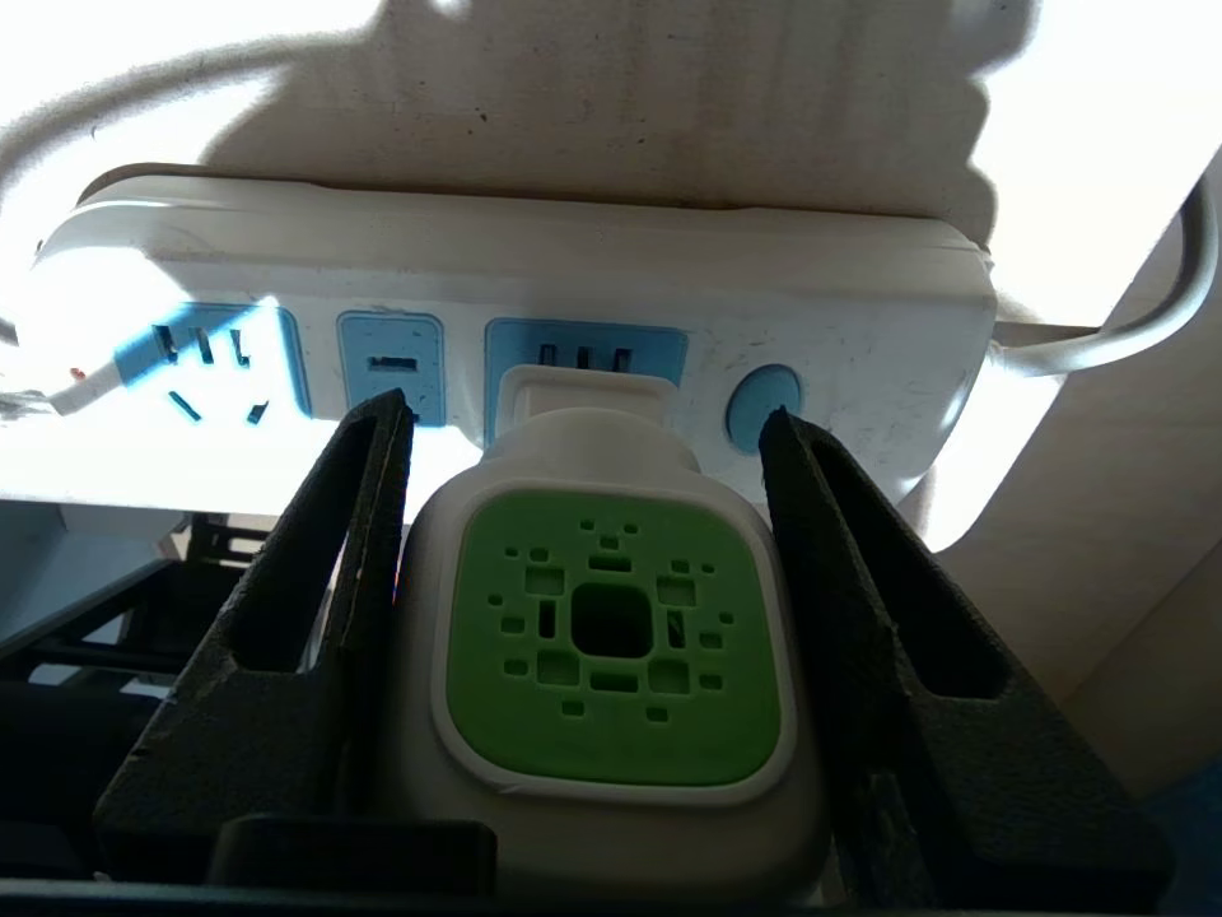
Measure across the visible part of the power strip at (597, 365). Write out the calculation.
Real size ≈ 17.6 cm
Edges: (19, 332), (969, 387)
Apparent size = √((969 − 19)² + (387 − 332)²) = 952 px
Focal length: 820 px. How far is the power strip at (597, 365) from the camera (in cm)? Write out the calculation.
Depth = focal length × real size / apparent size = 820 × 17.6 / 952 = 15.2 cm
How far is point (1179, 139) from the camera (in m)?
0.138
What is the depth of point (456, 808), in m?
0.073
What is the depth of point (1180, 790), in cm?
124.1
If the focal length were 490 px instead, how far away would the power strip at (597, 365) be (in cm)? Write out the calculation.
Depth = focal length × real size / apparent size = 490 × 17.6 / 952 = 9.1 cm
